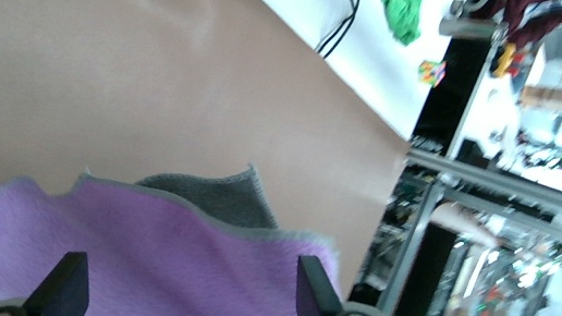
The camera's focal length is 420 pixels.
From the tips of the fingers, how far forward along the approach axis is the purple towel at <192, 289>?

1.9 cm

